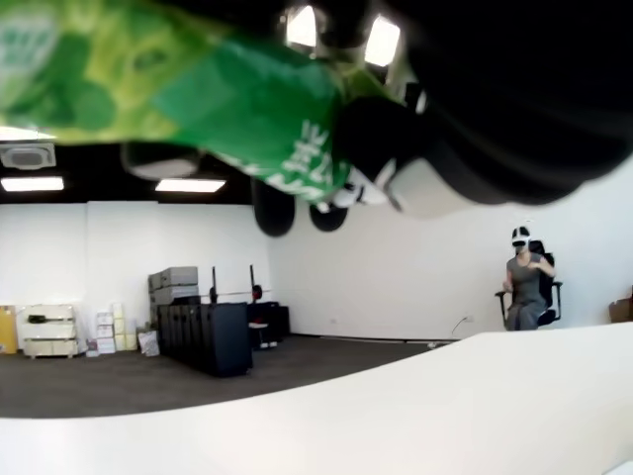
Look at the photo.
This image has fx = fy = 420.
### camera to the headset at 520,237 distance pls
~3.44 m

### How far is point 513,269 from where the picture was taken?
~3.25 m

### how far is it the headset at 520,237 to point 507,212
~0.33 m

